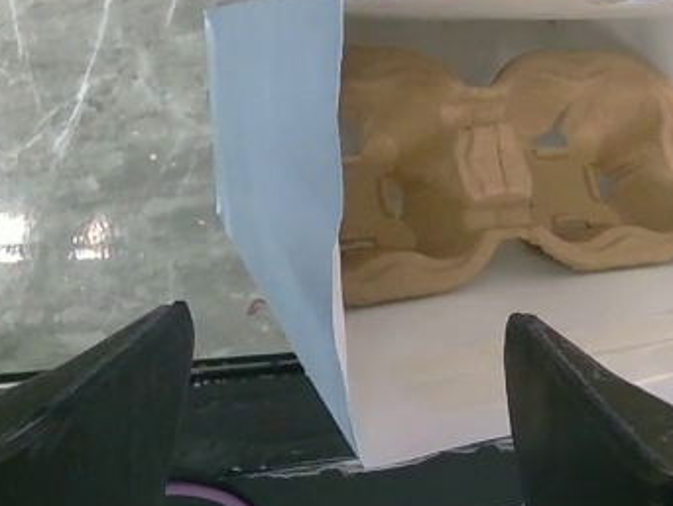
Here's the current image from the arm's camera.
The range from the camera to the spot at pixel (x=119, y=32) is 40 centimetres.
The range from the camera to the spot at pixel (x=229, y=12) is 34 centimetres.
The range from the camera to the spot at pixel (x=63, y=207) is 41 centimetres.
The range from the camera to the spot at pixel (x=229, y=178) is 37 centimetres.
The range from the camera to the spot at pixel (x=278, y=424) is 47 centimetres.
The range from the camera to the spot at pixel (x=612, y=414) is 9 centimetres.
